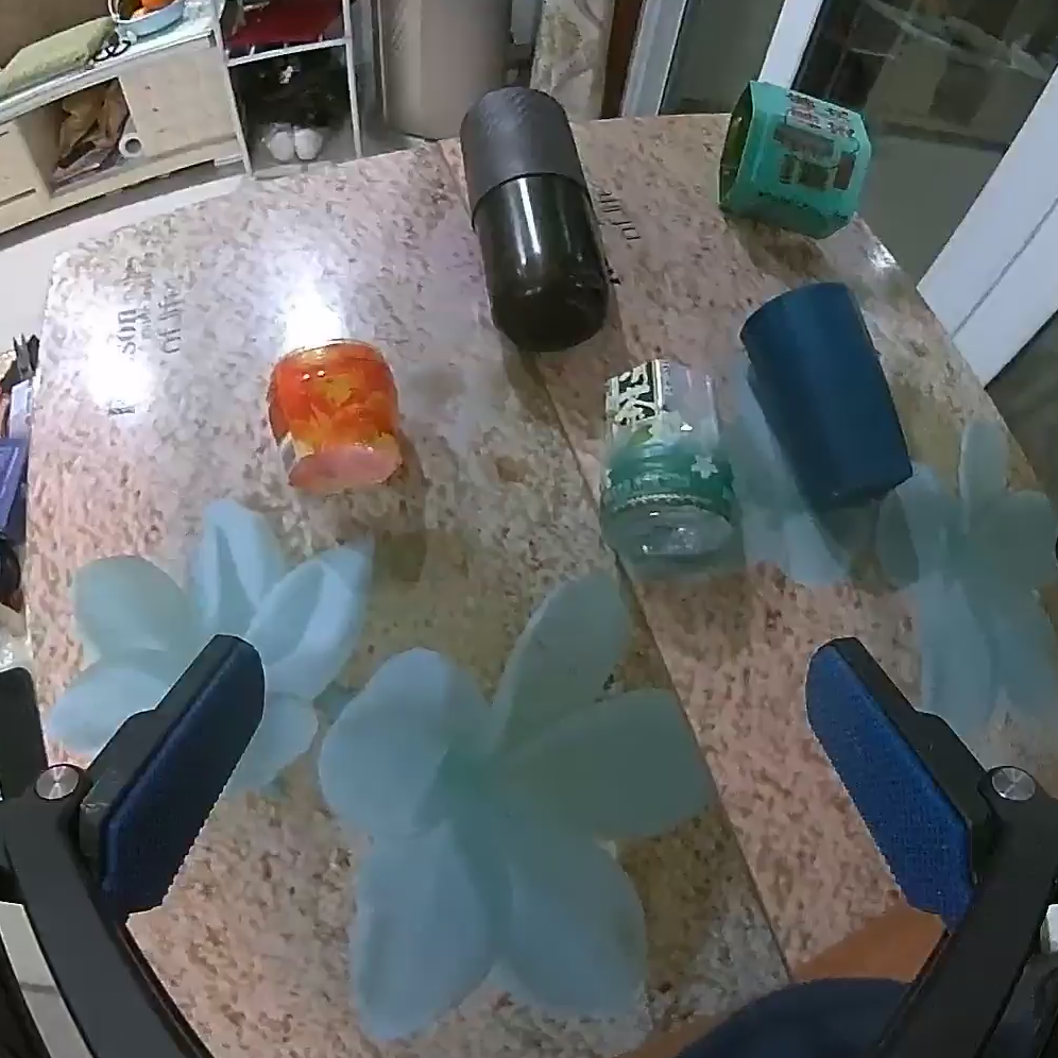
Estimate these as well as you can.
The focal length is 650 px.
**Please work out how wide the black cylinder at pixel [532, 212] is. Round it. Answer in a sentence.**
The breadth of the black cylinder at pixel [532, 212] is about 3 inches.

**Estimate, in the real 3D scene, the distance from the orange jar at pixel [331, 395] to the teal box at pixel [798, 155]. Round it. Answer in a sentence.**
From the orange jar at pixel [331, 395] to the teal box at pixel [798, 155] it is 13 inches.

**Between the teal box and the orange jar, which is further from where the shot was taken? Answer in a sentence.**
Of the orange jar and the teal box, the one with the larger depth is the teal box.

